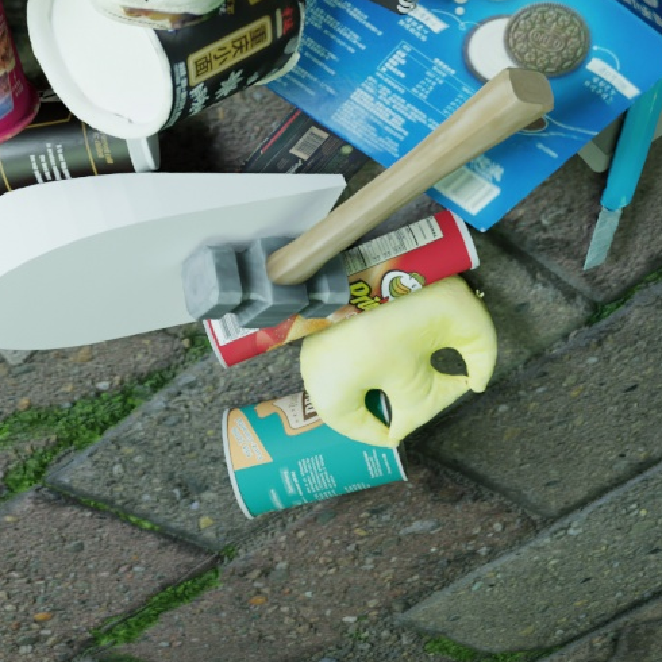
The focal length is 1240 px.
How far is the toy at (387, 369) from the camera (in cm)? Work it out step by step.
Edges: (313, 409), (495, 329)
Actual size across the view ≈ 16.5 cm
Size in pixels = √((495 - 313)² + (409 - 329)²) = 199 px
Distance from the camera = focal length × actual size / size in pixels = 1240 × 16.5 / 199 = 102.8 cm
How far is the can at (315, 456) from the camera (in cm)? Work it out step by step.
Edges: (234, 493), (398, 452)
Actual size across the view ≈ 15.1 cm
Size in pixels = √((398 - 234)² + (493 - 452)²) = 169 px
Distance from the camera = focal length × actual size / size in pixels = 1240 × 15.1 / 169 = 110.8 cm
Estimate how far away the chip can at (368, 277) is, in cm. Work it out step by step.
Edges: (211, 341), (470, 233)
Actual size across the view ≈ 22.1 cm
Size in pixels = √((470 - 211)² + (341 - 233)²) = 281 px
Distance from the camera = focal length × actual size / size in pixels = 1240 × 22.1 / 281 = 97.5 cm
